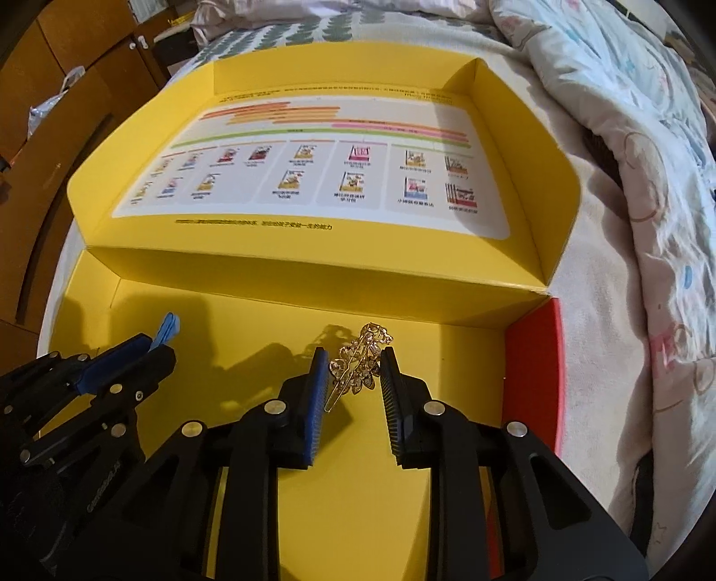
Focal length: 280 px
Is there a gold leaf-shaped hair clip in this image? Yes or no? yes
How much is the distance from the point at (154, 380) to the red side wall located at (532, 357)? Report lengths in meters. 0.193 meters
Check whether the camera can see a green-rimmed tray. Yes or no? no
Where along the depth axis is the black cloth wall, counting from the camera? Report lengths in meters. not found
